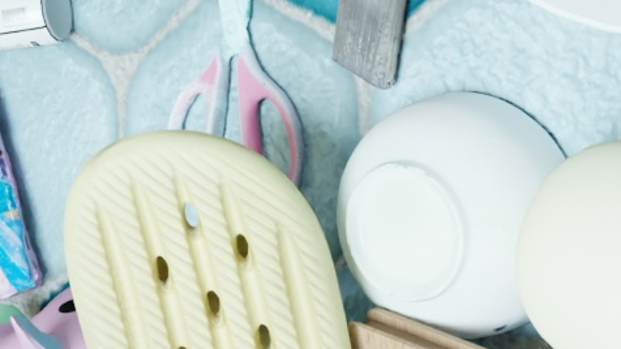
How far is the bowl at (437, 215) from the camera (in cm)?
53.7
